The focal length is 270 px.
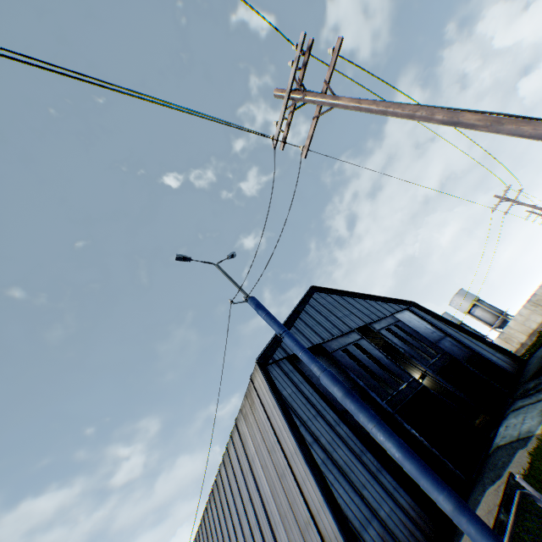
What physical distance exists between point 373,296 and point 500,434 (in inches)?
628

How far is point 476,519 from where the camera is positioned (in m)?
3.65

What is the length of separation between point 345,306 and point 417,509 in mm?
16292

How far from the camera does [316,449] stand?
508 inches

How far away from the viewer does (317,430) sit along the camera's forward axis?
45.2 feet

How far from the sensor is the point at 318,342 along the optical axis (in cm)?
2022

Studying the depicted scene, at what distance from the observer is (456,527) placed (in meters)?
11.2

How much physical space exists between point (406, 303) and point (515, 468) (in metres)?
20.9

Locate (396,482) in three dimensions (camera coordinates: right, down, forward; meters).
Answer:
(5.84, 9.81, 12.58)

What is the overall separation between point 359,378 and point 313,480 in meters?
7.87

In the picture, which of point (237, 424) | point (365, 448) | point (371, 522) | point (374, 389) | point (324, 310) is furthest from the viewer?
point (324, 310)

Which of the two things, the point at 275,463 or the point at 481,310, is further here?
the point at 481,310

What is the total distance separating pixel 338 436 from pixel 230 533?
12.6m

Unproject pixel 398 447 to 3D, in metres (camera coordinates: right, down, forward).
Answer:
(2.03, 2.82, 4.32)

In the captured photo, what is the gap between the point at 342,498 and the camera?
1134 cm

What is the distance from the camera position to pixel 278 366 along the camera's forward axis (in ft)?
55.6

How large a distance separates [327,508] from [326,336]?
11586 millimetres

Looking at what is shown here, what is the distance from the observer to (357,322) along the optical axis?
24453mm

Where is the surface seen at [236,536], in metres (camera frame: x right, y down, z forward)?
(-2.27, 17.54, 17.91)

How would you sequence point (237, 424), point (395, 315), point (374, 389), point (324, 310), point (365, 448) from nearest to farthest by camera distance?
point (365, 448) < point (374, 389) < point (237, 424) < point (324, 310) < point (395, 315)

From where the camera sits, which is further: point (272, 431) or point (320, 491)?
point (272, 431)

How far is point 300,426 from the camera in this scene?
1371 cm

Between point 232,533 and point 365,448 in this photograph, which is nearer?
point 365,448
